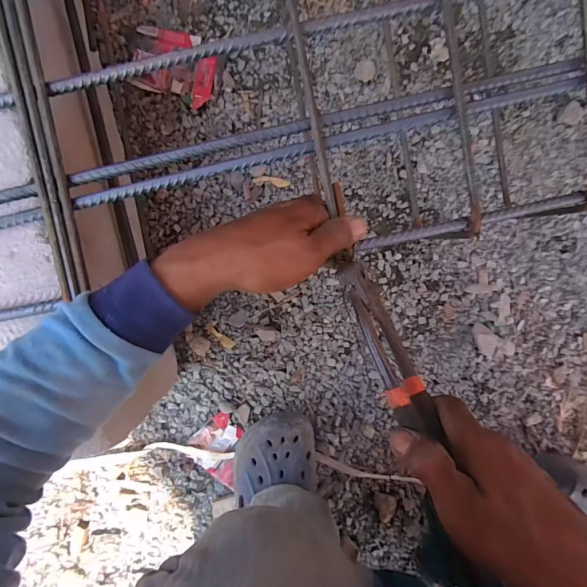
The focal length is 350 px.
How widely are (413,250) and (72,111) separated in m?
0.430

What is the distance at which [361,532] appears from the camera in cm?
51.2

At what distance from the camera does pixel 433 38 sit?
0.456 meters

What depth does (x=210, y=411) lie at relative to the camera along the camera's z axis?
50.1 centimetres

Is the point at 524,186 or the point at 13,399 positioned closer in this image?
the point at 13,399

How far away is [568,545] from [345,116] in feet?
0.997

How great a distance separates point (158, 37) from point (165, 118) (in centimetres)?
9.8

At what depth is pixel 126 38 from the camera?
45.6 cm

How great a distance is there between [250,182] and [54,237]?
0.849ft

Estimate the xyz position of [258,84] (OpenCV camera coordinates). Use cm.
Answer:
(-4.7, -27.8, 46.7)

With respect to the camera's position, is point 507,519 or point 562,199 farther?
point 562,199

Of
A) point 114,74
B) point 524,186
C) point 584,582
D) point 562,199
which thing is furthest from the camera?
point 524,186

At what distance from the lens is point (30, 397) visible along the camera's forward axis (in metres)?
0.201

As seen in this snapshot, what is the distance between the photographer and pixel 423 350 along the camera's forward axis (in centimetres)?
48.5

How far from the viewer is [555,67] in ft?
0.917

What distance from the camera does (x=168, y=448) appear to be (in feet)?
1.650

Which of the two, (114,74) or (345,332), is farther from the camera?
(345,332)

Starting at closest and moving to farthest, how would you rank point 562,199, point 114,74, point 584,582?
1. point 584,582
2. point 114,74
3. point 562,199

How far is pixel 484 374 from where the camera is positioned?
1.585 ft

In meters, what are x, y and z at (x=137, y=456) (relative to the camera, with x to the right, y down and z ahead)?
(-0.222, 0.232, 0.500)

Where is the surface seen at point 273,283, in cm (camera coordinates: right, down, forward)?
(-1.4, -0.7, 24.1)

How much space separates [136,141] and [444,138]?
407 millimetres

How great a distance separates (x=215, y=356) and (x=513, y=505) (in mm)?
374
